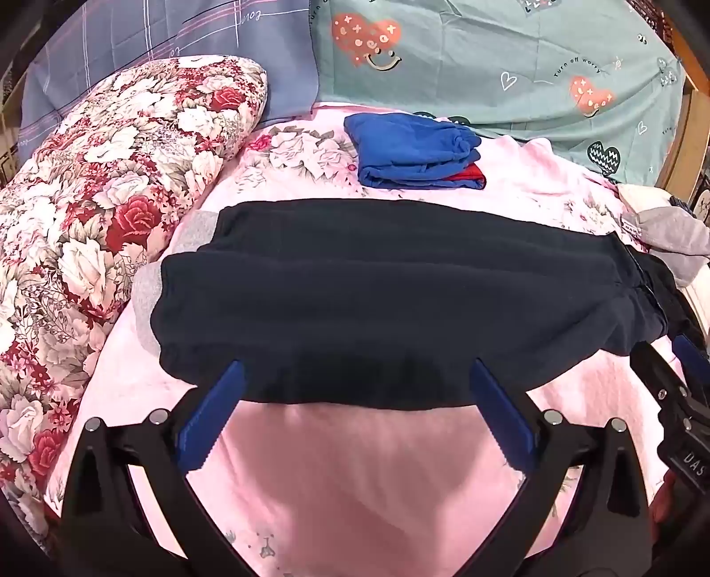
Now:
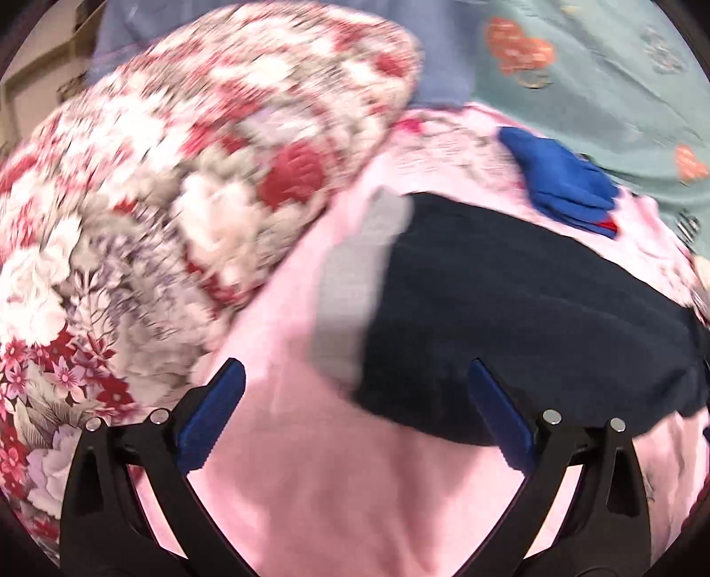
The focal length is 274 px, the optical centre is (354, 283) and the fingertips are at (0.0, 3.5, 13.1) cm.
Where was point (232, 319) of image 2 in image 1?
[106, 329]
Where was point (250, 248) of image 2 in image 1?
[103, 280]
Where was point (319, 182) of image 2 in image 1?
[154, 221]
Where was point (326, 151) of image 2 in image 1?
[154, 197]
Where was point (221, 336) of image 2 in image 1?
[100, 340]
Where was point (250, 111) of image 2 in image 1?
[101, 185]
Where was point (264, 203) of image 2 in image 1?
[106, 251]
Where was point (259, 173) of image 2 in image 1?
[103, 230]
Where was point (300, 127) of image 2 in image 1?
[132, 186]
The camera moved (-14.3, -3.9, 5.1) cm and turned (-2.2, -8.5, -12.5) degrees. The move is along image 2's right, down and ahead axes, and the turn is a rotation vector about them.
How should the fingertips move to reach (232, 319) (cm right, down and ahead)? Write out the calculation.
Same point in image 1: (106, 329)
Lens distortion: too large to triangulate
Depth by eye ~ 17.8 cm
Right of the camera ~ -8.6 cm
Down from the camera ~ 2.6 cm
Offset = (right, down, depth) - fingertips = (-8.6, 2.6, 17.8) - (0.0, 3.5, 13.1) = (-8.6, -0.9, 4.7) cm
If I closed now, would that point be between the fingertips? no
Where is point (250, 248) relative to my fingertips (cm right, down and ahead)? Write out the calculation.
Same point in image 1: (103, 280)
Lens distortion: too large to triangulate
Depth by eye ~ 16.8 cm
Right of the camera ~ -6.7 cm
Down from the camera ~ -2.3 cm
Offset = (right, down, depth) - fingertips = (-6.7, -2.3, 16.8) - (0.0, 3.5, 13.1) = (-6.7, -5.8, 3.7) cm
If I closed now, would that point be between the fingertips? no
